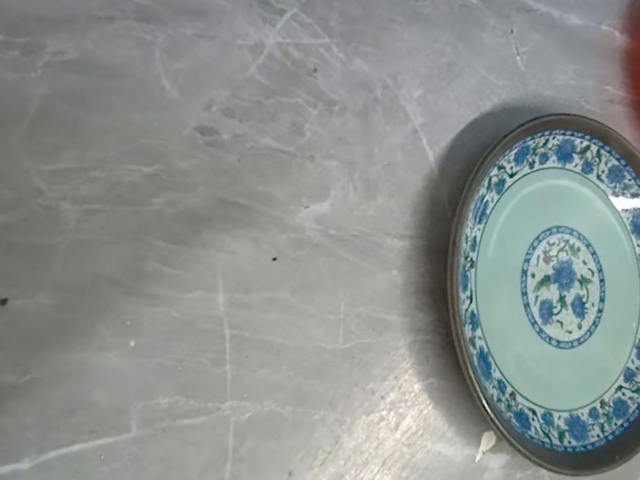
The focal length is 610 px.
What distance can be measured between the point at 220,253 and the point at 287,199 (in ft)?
0.096

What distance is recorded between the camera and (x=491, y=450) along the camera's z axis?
24.8cm

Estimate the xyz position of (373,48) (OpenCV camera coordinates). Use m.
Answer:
(0.023, -0.072, 0.248)

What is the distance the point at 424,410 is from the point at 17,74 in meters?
0.169

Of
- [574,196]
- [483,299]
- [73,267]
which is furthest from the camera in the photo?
[574,196]

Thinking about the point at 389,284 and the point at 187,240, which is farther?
the point at 389,284

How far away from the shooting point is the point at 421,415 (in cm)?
23.8

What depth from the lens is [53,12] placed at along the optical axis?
0.209m

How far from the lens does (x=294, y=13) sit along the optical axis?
0.779 ft

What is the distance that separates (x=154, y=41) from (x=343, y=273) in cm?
9.5

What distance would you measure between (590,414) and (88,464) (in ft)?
0.659

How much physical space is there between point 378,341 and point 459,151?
85 mm

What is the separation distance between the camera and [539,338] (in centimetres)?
26.1

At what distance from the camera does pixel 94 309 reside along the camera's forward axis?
7.98 inches

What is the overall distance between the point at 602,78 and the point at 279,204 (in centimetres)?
19.1

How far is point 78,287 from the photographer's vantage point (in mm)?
202

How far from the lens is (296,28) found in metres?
0.237

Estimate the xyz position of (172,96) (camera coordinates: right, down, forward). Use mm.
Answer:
(-44, -44, 218)

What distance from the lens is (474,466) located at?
9.61 inches

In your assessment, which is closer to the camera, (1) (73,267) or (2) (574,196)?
(1) (73,267)

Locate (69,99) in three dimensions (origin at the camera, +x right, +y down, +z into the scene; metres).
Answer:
(-0.071, -0.039, 0.208)

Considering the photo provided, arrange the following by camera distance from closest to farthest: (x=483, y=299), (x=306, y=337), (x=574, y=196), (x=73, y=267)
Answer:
(x=73, y=267) < (x=306, y=337) < (x=483, y=299) < (x=574, y=196)

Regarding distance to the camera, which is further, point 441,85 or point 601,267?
point 601,267
